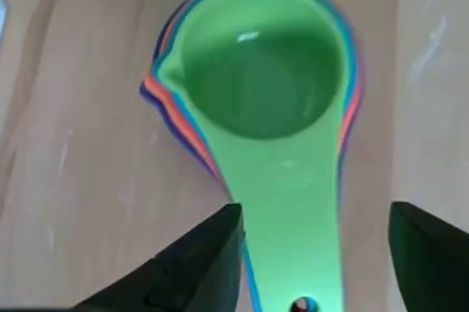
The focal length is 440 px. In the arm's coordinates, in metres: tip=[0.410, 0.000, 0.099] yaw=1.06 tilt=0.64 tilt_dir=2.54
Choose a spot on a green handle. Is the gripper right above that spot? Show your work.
Green handle: at (298, 264)
Where the gripper would land: (295, 232)
Offset right in the image ≈ 0.001 m
Offset up in the image ≈ -0.010 m
Image right, in the arm's axes = (cos(yaw), sin(yaw)) = (cos(1.06), sin(1.06)) = (0.489, 0.872)
Image up, in the arm's axes = (-sin(yaw), cos(yaw)) = (-0.872, 0.489)
Move = offset right × image right + offset up × image up = 0.001 × (0.489, 0.872) + (-0.010) × (-0.872, 0.489) = (0.009, -0.004) m
New position = tip + move = (0.410, 0.000) + (0.009, -0.004) = (0.419, -0.004) m
Length of the move = √(0.009² + (-0.004)²) = 0.010 m
Lined up (within 0.02 m)? 0.010 < 0.02, so yes
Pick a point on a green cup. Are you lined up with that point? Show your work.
Green cup: at (257, 76)
Where the gripper would land: (295, 232)
Offset right in the image ≈ -0.013 m
Offset up in the image ≈ 0.065 m
Image right, in the arm's axes = (cos(yaw), sin(yaw)) = (cos(1.06), sin(1.06)) = (0.489, 0.872)
Image up, in the arm's axes = (-sin(yaw), cos(yaw)) = (-0.872, 0.489)
Move = offset right × image right + offset up × image up = -0.013 × (0.489, 0.872) + 0.065 × (-0.872, 0.489) = (-0.063, 0.020) m
New position = tip + move = (0.410, 0.000) + (-0.063, 0.020) = (0.347, 0.020) m
Length of the move = √((-0.063)² + 0.020²) = 0.066 m
Lined up (within 0.02 m)? 0.066 ≥ 0.02, so no
